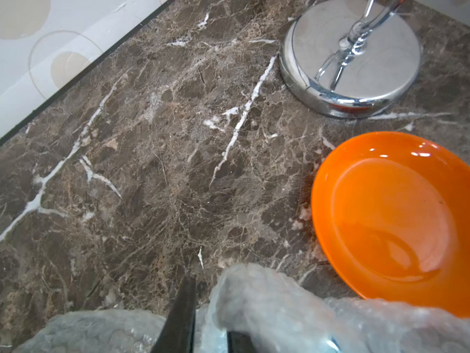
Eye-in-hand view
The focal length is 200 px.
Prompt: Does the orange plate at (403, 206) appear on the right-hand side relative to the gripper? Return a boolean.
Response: true

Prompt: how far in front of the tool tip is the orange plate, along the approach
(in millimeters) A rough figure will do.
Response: around 88 mm

